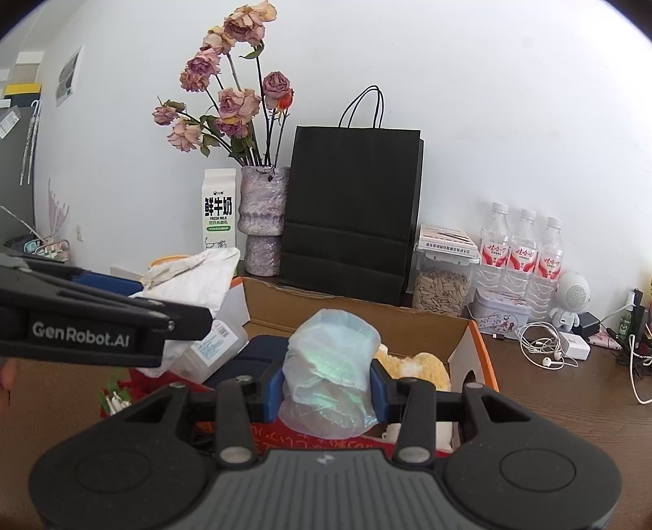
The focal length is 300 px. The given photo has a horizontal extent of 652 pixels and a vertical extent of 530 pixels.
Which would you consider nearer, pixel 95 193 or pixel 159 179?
pixel 159 179

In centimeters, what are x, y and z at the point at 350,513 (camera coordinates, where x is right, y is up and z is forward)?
(0.4, -3.6, 4.0)

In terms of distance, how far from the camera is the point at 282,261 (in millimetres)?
623

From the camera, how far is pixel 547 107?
41.0 cm

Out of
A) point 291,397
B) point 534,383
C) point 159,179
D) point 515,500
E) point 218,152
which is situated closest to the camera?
point 515,500

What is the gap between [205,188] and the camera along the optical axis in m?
0.56

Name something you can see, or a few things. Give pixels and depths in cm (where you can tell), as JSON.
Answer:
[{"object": "red-green ornament", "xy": [118, 391], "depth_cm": 21.4}, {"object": "clear bottle", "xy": [212, 347]}, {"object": "clear plastic bag", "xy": [332, 367]}, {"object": "dark blue pouch", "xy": [249, 355], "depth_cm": 30.6}, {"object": "yellow plush toy", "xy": [424, 365], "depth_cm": 24.9}]

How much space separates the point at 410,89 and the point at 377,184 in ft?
0.83

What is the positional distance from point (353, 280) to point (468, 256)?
220 mm

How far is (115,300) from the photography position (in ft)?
0.26

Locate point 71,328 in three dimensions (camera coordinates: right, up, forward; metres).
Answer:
(-0.070, -0.009, 0.060)

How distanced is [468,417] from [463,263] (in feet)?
1.46

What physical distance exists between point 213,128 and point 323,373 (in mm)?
659

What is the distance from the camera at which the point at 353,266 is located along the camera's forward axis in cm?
56.4

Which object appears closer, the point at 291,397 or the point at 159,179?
the point at 291,397

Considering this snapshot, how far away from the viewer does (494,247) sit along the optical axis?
50.8cm

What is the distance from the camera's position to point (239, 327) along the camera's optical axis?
31.9cm

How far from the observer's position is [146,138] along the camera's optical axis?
32.65 inches
